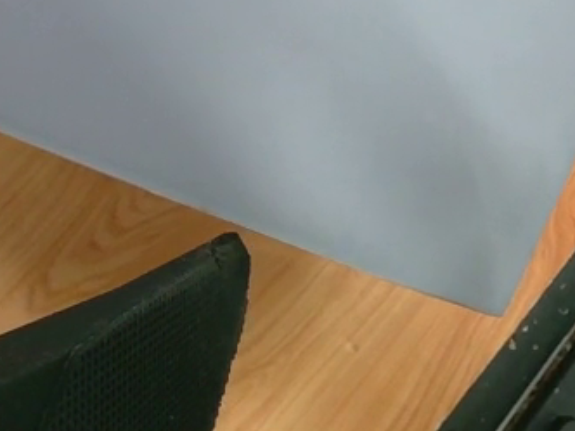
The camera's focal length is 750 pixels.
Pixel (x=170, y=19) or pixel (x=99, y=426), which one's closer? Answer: pixel (x=99, y=426)
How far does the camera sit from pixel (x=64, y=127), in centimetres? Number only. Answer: 13.9
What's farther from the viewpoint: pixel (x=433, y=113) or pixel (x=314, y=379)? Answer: pixel (x=314, y=379)
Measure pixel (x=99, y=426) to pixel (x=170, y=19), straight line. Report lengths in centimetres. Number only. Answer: 6.8
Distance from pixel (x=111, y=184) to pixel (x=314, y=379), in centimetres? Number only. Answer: 11.9
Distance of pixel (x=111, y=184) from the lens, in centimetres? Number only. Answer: 32.5
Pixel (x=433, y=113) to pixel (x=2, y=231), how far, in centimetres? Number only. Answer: 21.5
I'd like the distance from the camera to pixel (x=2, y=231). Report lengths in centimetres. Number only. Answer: 31.6
